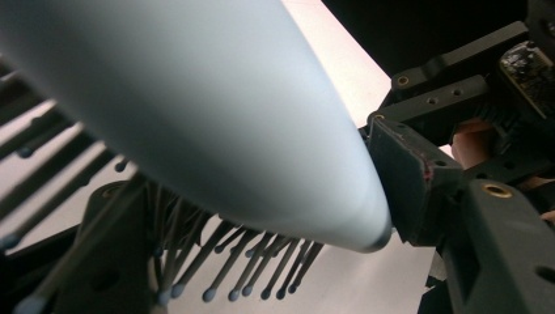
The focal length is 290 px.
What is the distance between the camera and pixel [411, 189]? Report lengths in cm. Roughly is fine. ~10 cm.
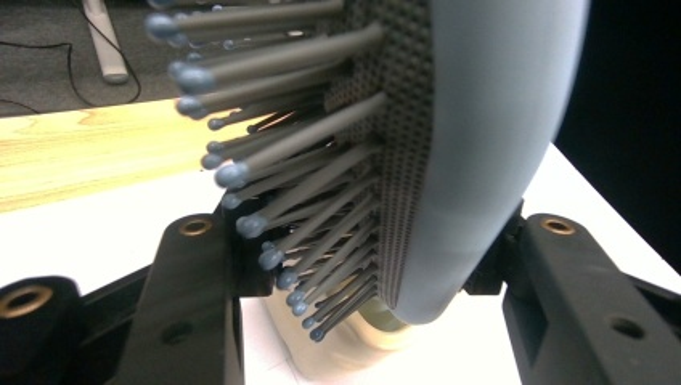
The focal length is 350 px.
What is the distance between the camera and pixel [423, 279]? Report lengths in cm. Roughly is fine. ~8 cm.
